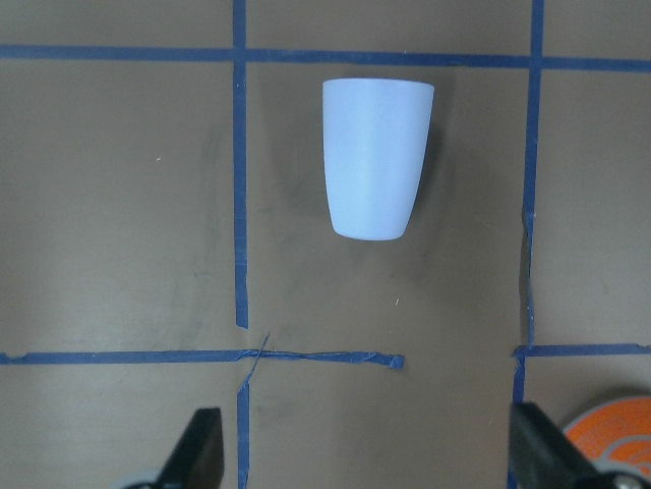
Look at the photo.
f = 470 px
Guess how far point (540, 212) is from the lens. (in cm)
39.5 cm.
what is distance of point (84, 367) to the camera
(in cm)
38.6 cm.
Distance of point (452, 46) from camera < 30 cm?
Nope.
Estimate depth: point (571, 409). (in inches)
16.4 in.
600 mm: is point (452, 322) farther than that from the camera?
Nope.
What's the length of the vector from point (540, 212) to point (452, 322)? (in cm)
11.8 cm.
